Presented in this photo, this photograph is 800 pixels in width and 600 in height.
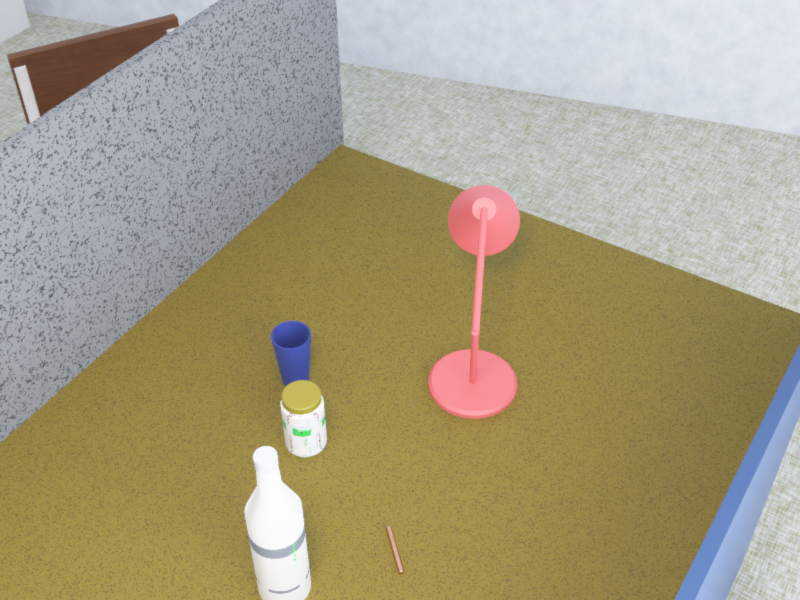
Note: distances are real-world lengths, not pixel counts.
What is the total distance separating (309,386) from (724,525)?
2.171 feet

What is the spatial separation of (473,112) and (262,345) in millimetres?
2160

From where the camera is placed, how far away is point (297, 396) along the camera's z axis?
5.374ft

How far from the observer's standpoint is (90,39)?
257.4cm

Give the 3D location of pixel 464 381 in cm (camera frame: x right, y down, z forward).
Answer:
(10.9, 13.8, 179.4)

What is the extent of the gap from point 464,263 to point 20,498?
90.0 cm

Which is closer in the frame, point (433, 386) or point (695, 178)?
point (433, 386)

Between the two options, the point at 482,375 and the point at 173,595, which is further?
the point at 482,375

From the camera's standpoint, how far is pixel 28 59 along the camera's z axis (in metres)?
2.531

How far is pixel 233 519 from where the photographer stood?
63.63 inches

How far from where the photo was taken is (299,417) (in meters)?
1.631

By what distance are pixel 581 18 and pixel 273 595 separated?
2717 millimetres

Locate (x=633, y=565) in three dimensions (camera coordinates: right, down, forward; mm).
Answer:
(343, 390, 1553)

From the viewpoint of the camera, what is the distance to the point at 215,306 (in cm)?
195.7

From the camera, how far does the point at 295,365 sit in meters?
1.758

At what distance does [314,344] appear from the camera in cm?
188.5

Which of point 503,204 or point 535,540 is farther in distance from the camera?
point 503,204

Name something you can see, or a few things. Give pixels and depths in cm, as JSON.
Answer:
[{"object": "cup", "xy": [292, 350], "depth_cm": 172.7}]
